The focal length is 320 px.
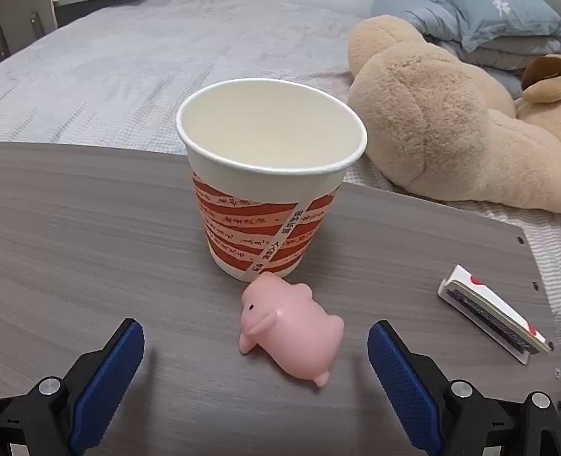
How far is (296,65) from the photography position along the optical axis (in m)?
0.621

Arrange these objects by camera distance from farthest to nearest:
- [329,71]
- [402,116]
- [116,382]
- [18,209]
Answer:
1. [329,71]
2. [402,116]
3. [18,209]
4. [116,382]

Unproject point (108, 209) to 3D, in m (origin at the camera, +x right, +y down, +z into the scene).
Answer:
(-0.106, -0.012, 0.173)

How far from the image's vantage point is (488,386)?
0.132 metres

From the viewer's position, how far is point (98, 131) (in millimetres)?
377

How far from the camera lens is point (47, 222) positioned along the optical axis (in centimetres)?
15.9

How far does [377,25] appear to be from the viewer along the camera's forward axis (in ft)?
1.559

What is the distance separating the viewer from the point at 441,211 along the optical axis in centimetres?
21.6

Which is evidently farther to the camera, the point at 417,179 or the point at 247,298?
the point at 417,179

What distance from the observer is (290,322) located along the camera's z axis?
0.373 feet

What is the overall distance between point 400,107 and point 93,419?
1.045 feet

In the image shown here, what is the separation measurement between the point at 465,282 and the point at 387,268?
4.7cm

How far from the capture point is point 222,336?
0.136m

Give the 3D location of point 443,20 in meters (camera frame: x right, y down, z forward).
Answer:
(0.514, -0.637, 0.711)

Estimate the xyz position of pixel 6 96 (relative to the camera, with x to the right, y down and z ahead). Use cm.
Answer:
(-58.2, -29.5, 43.8)

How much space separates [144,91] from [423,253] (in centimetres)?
49.3

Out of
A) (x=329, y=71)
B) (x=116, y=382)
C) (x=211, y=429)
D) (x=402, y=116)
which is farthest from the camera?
(x=329, y=71)

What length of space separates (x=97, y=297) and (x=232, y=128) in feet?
0.348

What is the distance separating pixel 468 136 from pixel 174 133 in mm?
356

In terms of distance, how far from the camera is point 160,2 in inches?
40.45

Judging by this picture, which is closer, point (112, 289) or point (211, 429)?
point (211, 429)

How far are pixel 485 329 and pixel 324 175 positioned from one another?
145 mm

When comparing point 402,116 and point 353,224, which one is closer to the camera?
point 353,224
